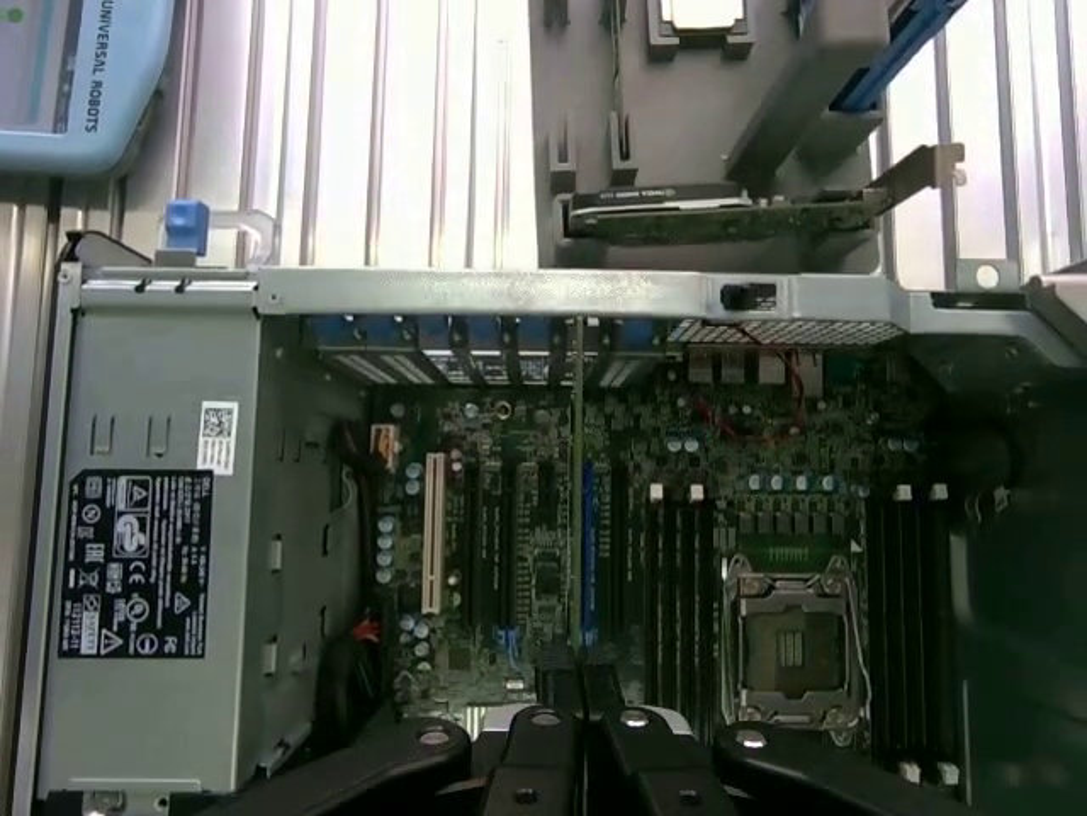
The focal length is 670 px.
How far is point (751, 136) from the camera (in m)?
0.36
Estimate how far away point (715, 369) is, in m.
0.37
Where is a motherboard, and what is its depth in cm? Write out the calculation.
Location: (670, 522)
Opposite edges: (378, 526), (866, 550)
Size in the image = sqrt((866 - 378)**2 + (550 - 526)**2) = 489 px
Physical size ~ 27.2 cm
Depth = focal length * physical size / size in the image = 670 * 27.2 / 489 = 37.3 cm
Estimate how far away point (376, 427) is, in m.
0.36
